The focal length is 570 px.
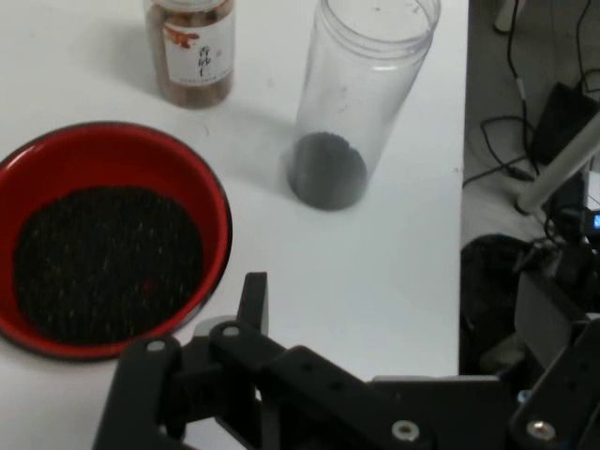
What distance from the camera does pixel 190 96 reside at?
44.2cm

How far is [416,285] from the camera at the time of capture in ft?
1.344

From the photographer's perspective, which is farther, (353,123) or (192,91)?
(192,91)

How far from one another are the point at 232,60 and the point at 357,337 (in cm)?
22.8

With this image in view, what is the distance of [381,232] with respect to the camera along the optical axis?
16.77 inches

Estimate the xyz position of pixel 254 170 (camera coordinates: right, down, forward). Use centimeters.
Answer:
(-3.6, -4.2, 44.0)

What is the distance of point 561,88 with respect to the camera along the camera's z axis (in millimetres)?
1178

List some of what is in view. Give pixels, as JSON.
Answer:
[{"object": "clear jar", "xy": [361, 98]}]

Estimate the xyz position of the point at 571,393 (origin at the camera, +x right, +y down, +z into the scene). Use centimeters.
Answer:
(4.9, 3.1, 10.5)

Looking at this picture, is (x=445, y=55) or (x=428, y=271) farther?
(x=445, y=55)

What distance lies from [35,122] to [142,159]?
0.111 metres

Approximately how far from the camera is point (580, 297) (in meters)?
0.706

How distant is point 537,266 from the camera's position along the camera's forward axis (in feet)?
2.627

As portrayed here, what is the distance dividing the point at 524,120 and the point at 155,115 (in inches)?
36.73

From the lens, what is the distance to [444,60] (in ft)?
1.667

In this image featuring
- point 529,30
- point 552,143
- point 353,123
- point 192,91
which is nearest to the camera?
point 353,123

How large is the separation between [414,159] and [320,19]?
19.3cm

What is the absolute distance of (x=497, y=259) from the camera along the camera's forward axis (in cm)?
86.7
